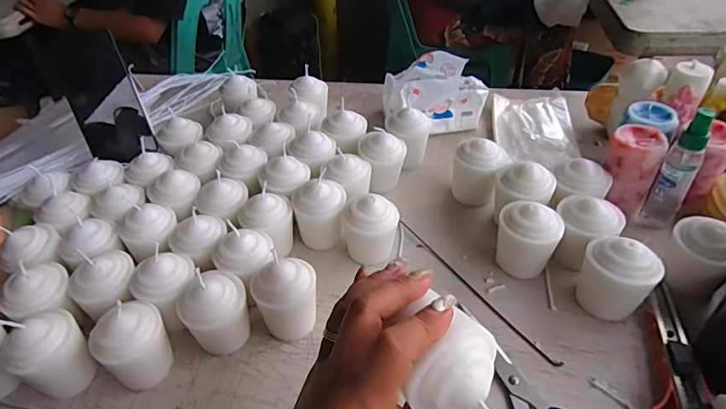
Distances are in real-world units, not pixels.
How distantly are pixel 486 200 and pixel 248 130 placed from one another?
0.305m

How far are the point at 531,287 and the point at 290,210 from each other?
25.1 centimetres

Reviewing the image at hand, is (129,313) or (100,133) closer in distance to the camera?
(129,313)

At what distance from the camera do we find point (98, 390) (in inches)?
15.70

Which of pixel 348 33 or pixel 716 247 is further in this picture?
pixel 348 33

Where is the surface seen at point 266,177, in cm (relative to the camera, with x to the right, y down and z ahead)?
(-10.8, -3.1, 51.4)

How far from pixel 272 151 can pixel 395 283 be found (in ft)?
1.124

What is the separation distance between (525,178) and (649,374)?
19.7cm

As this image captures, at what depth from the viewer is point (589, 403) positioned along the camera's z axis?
0.390 metres

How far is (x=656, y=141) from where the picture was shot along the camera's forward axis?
19.62 inches

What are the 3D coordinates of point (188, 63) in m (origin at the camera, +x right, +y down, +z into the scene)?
(-0.525, -0.423, 1.356)

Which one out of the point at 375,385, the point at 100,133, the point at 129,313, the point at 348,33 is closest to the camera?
the point at 375,385

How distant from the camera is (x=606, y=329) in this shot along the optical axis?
44.2 cm

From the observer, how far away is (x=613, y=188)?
0.520 m

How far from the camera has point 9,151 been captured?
573mm

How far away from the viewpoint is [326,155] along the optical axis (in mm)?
557

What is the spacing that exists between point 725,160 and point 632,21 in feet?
1.838

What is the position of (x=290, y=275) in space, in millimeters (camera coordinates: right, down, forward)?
(-62, 60, 394)

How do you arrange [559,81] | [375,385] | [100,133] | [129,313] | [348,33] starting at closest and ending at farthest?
1. [375,385]
2. [129,313]
3. [100,133]
4. [559,81]
5. [348,33]

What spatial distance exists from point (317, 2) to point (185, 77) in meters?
1.460

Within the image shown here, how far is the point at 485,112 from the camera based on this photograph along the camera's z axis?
689mm

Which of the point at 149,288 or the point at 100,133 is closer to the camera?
the point at 149,288

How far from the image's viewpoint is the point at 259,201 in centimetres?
47.4
